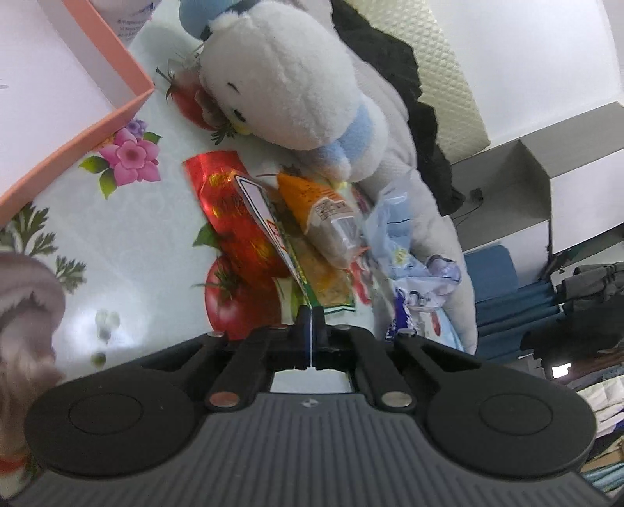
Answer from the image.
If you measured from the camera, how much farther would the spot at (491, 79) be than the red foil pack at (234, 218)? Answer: around 1182 millimeters
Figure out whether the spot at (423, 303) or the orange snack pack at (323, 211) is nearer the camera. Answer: the orange snack pack at (323, 211)
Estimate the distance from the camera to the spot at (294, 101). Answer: around 176 millimeters
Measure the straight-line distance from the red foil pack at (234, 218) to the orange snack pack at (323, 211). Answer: around 65 millimeters
